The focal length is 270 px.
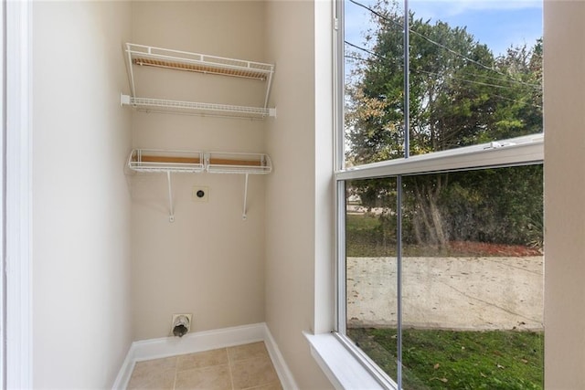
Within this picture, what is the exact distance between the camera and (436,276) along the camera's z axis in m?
0.79

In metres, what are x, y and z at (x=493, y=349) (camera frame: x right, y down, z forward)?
(0.48, 0.37, 0.65)

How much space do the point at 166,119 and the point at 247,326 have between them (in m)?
1.72

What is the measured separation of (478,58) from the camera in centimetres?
68

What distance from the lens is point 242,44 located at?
7.14ft

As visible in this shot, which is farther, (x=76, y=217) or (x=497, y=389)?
(x=76, y=217)

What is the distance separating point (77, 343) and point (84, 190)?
62cm

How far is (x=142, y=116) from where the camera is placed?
1928mm

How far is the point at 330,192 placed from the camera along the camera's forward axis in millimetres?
1292

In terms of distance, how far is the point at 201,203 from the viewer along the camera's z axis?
207 cm

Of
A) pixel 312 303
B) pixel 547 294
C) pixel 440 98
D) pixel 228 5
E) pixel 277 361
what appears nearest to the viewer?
pixel 547 294

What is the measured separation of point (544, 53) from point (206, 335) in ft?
7.65

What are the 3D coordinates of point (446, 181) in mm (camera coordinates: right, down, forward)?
(434, -39, 758)

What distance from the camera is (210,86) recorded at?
2.08 meters

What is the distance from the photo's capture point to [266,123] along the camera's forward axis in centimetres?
217

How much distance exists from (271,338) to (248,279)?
0.47m

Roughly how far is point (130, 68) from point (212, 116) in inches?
23.1

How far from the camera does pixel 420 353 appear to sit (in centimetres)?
86

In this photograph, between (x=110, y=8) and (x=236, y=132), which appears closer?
(x=110, y=8)

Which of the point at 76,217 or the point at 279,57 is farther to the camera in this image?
the point at 279,57

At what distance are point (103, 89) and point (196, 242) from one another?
3.80 ft

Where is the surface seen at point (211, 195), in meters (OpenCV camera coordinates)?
(-0.63, 0.01, 2.09)

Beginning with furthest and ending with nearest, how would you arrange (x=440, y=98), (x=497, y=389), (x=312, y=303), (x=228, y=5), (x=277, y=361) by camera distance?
1. (x=228, y=5)
2. (x=277, y=361)
3. (x=312, y=303)
4. (x=440, y=98)
5. (x=497, y=389)
